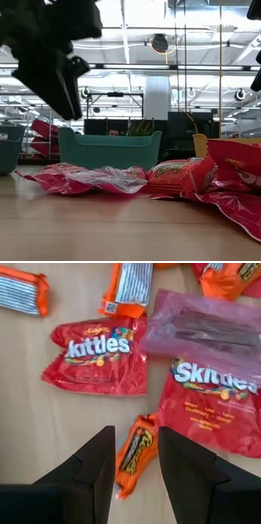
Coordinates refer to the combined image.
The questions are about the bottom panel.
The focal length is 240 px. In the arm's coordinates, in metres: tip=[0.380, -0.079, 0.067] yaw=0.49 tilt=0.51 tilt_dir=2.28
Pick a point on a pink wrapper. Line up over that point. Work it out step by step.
Pink wrapper: pixel (226, 332)
Spot straight below the gripper: (144, 434)
Error right in the image ~ 0.064 m
Error up in the image ~ 0.075 m
Image right, in the arm's axes = (cos(yaw), sin(yaw)) = (cos(0.49), sin(0.49)) = (0.882, 0.471)
Image up, in the arm's axes = (-sin(yaw), cos(yaw)) = (-0.471, 0.882)
Move = error right * image right + error up * image up = 0.064 * (0.882, 0.471) + 0.075 * (-0.471, 0.882) = (0.021, 0.096) m
Goal = tip + move = (0.380, -0.079) + (0.021, 0.096) = (0.401, 0.017) m
Distance to move = sqrt(0.021**2 + 0.096**2) = 0.098 m
Already lined up (within 0.02 m)? 0.098 >= 0.02, so no
